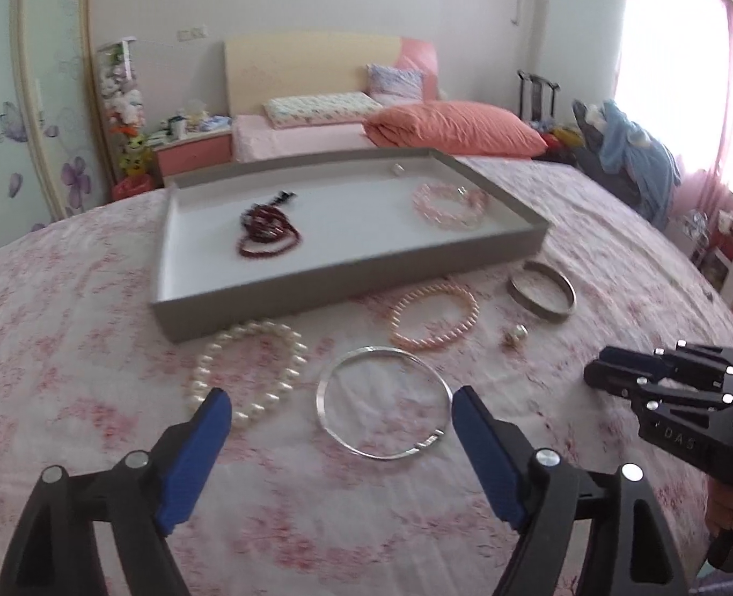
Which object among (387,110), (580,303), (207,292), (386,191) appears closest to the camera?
(207,292)

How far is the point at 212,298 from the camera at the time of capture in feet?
0.561

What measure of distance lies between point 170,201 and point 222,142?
1.637 meters

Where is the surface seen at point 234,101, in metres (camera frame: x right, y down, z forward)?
(-0.791, -1.225, 1.658)

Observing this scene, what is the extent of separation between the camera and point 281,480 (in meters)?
0.131

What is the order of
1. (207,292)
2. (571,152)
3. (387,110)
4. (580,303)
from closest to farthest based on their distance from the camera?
1. (207,292)
2. (580,303)
3. (387,110)
4. (571,152)

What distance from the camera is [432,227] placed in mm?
301

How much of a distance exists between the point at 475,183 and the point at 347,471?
0.327 meters

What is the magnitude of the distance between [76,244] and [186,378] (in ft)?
0.858

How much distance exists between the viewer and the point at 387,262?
210mm

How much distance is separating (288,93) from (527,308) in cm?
210.8

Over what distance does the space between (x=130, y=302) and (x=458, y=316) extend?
242 millimetres

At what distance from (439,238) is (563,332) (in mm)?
135

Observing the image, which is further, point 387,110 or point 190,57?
point 190,57

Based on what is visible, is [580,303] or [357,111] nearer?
[580,303]

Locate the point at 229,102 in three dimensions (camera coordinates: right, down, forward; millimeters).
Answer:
(-828, -1228, 1665)

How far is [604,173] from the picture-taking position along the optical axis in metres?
1.484

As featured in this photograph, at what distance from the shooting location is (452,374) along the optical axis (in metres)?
0.184

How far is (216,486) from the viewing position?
0.405ft

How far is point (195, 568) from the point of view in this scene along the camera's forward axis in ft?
0.300

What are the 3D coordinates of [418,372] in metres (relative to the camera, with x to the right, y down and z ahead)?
(0.030, 0.042, 0.183)

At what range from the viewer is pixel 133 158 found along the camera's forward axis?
4.825ft
